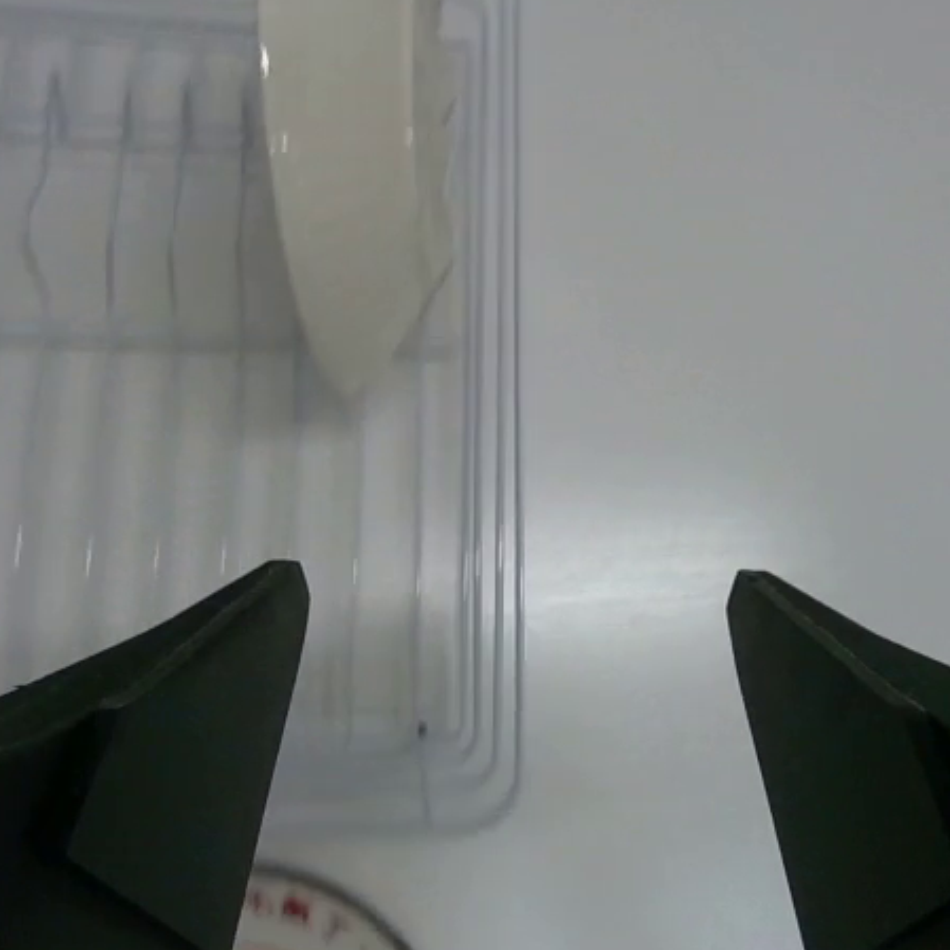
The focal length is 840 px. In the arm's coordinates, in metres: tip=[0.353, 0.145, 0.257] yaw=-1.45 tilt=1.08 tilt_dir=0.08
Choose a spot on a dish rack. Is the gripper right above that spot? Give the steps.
Dish rack: at (85, 413)
Spot straight below the gripper: (474, 630)
Error right in the image ≈ -0.192 m
Error up in the image ≈ 0.105 m
Image right, in the arm's axes = (cos(yaw), sin(yaw)) = (cos(-1.45), sin(-1.45)) = (0.121, -0.993)
Image up, in the arm's axes = (-sin(yaw), cos(yaw)) = (0.993, 0.121)
Move = error right * image right + error up * image up = -0.192 * (0.121, -0.993) + 0.105 * (0.993, 0.121) = (0.081, 0.203) m
New position = tip + move = (0.353, 0.145) + (0.081, 0.203) = (0.434, 0.348) m
Distance to move = sqrt(0.081^2 + 0.203^2) = 0.219 m
Lined up (within 0.02 m)? 0.219 >= 0.02, so no
